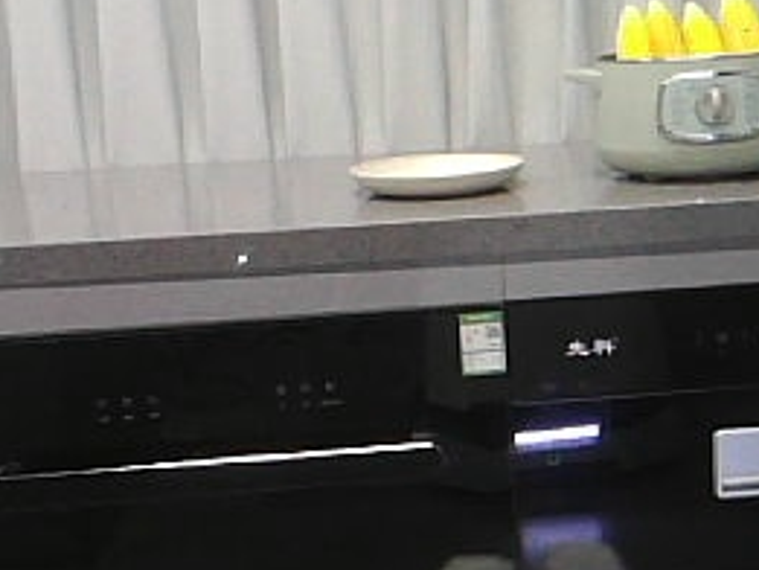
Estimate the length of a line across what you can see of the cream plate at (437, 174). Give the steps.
Actual span ≈ 17.3 cm
Endpoints: (353, 174), (513, 174)
Span in pixels = 513 − 353 = 160 px
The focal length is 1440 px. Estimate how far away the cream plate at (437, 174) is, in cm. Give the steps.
Distance from the camera = focal length × actual span ÷ span in pixels = 1440 × 17.3 ÷ 160 = 155.7 cm
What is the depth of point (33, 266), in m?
1.373
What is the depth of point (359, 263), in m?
1.406
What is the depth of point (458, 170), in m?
1.650
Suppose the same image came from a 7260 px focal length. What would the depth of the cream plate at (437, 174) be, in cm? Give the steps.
Distance from the camera = focal length × actual span ÷ span in pixels = 7260 × 17.3 ÷ 160 = 785.0 cm
